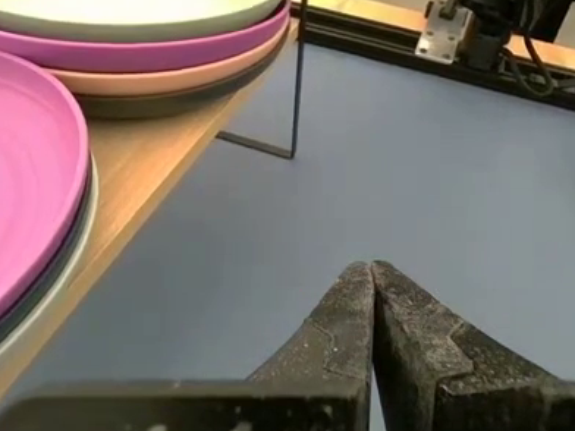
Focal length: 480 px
The estimated distance from the surface at (502, 340) to the surface at (558, 235) is 0.137 m.
The estimated distance from the surface at (25, 264) to the surface at (431, 308) is 0.129 m.
The estimated distance from the surface at (144, 169) to the surface at (254, 267) is 0.158 m.
Relative to the camera, the surface at (254, 267) sits at a depth of 0.386 m.
The range from the camera to the surface at (431, 308) is 0.077 m.
The surface at (25, 264) sits 0.153 m from the camera.
In this image, the depth of the surface at (502, 340) is roughly 0.345 m.
